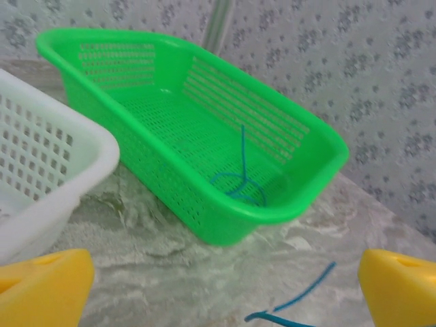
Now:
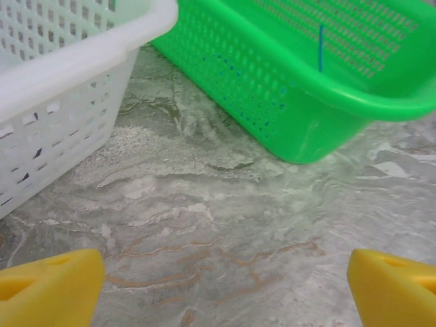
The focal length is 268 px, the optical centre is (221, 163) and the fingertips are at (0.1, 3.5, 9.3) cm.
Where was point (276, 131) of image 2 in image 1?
[201, 224]
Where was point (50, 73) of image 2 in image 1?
[30, 227]
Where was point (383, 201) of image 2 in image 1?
[290, 272]
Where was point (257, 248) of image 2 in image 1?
[185, 326]
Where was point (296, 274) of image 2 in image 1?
out of view
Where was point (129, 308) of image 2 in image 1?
out of view
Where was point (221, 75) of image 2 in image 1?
[157, 177]
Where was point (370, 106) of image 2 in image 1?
[256, 218]
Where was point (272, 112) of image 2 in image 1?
[196, 211]
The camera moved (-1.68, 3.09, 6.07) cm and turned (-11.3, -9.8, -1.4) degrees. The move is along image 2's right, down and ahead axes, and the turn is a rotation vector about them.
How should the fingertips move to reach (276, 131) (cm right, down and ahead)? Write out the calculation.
Match in image 1: (201, 224)
Lens distortion: small
Corrected for the turn = (201, 224) rotated by (11.3, 9.8, 1.4) degrees = (246, 170)
Disparity in y = 170 − 131 = 39 px
Pixels from centre = 170 − 163 = 7 px
Depth = (focal length × move down − pixels from centre × move ahead) ÷ disparity = (268 × 3.09 − 7 × 6.07) ÷ 39 = (828.12 − 42.49) ÷ 39 = 785.63 ÷ 39 = 20.1 cm
Right of the camera = (x − centre x) × depth ÷ focal length = (276 − 221) × 20.1 ÷ 268 = 4.1 cm
Down from the camera = (y − centre y) × depth ÷ focal length = (131 − 163) × 20.1 ÷ 268 = -2.4 cm
From the fingertips = (right, down, depth) − fingertips = (4.1, -2.4, 20.1) − (0.1, 3.5, 9.3) = (4.0, -5.9, 10.8) cm
Between the fingers? no
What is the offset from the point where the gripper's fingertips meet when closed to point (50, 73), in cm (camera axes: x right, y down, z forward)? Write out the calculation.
Match in image 1: (30, 227)
Lens distortion: small
Corrected for the turn = (30, 227) rotated by (11.3, 9.8, 1.4) degrees = (95, 166)
Disparity in y = 166 − 73 = 93 px
Pixels from centre = 166 − 163 = 3 px
Depth = (focal length × move down − pixels from centre × move ahead) ÷ disparity = (268 × 3.09 − 3 × 6.07) ÷ 93 = (828.12 − 18.21) ÷ 93 = 809.91 ÷ 93 = 8.7 cm
Right of the camera = (x − centre x) × depth ÷ focal length = (50 − 221) × 8.7 ÷ 268 = -5.6 cm
Down from the camera = (y − centre y) × depth ÷ focal length = (73 − 163) × 8.7 ÷ 268 = -2.9 cm
From the fingertips = (right, down, depth) − fingertips = (-5.6, -2.9, 8.7) − (0.1, 3.5, 9.3) = (-5.7, -6.4, -0.6) cm
Between the fingers? no
